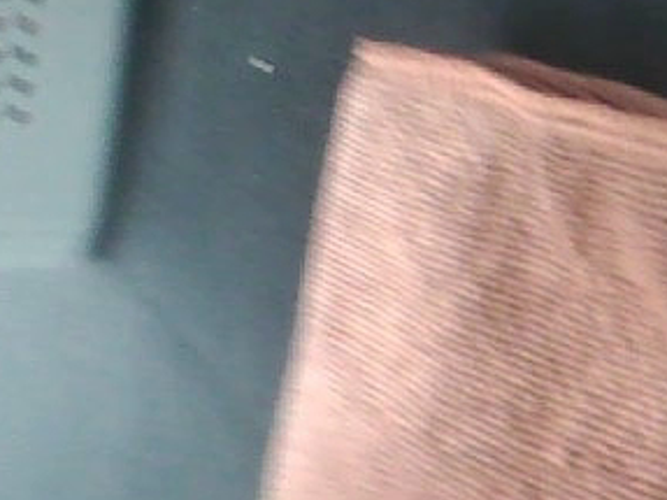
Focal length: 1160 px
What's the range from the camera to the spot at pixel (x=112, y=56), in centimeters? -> 35.4
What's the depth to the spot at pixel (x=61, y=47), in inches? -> 13.6
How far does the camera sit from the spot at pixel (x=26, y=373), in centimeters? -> 45.1
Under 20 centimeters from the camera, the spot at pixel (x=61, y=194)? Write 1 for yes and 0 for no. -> 0
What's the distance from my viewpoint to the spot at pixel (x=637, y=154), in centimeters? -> 13.7
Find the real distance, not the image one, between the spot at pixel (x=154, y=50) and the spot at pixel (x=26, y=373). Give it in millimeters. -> 168
